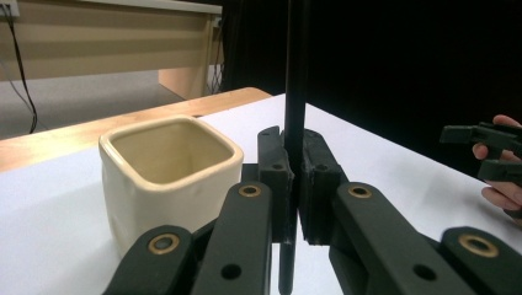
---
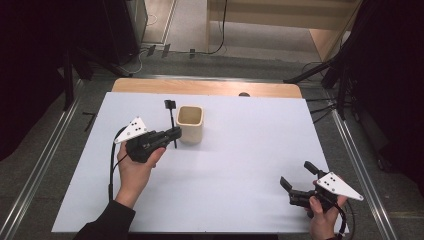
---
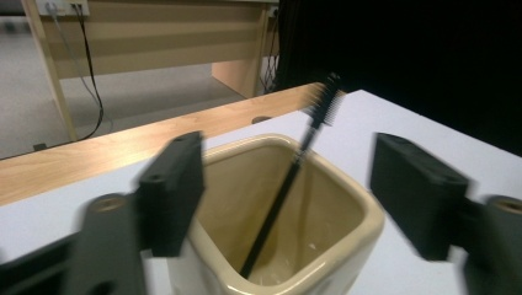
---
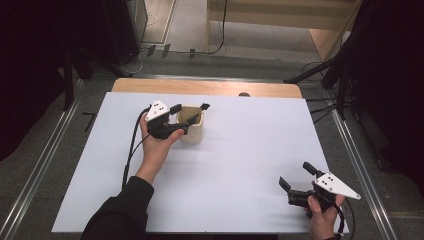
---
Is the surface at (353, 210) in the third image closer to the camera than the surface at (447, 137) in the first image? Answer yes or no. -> Yes
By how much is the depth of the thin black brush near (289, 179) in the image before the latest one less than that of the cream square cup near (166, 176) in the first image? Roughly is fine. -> 4 in
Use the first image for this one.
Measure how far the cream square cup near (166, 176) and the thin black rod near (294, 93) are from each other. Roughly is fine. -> 7 in
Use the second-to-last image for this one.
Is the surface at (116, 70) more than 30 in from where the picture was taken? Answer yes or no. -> Yes
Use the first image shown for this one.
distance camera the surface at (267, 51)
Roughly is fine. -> 53 in
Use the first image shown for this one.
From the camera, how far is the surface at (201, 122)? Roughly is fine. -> 9 in
